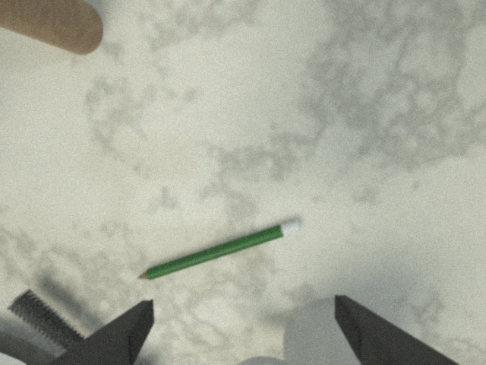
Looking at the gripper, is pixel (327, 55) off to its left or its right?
right
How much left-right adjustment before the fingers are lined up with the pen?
left: 12 mm
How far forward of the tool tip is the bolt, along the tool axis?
72 mm
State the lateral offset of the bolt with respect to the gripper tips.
left: 124 mm
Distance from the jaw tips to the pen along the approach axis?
66 mm
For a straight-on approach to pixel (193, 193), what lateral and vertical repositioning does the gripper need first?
left: 30 mm / up: 32 mm
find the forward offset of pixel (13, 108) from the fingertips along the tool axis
81 mm
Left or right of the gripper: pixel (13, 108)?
left
